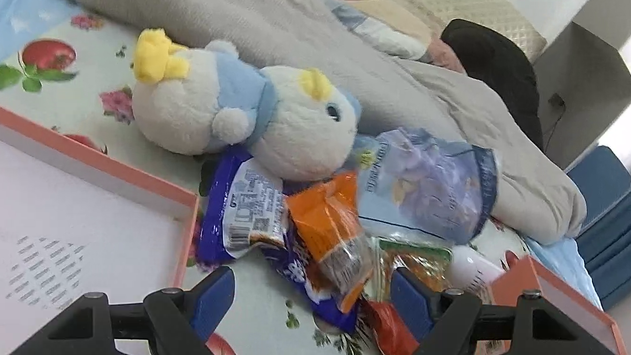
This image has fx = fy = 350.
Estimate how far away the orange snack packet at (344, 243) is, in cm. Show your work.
True size ≈ 10.6 cm
Edges: (318, 183), (363, 286)
Size in the image = sqrt((363 - 318)^2 + (286 - 183)^2) = 112 px
Distance = focal length * true size / size in the image = 350 * 10.6 / 112 = 33.1 cm
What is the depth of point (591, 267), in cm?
189.4
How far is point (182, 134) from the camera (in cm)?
26.8
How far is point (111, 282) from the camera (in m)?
0.203
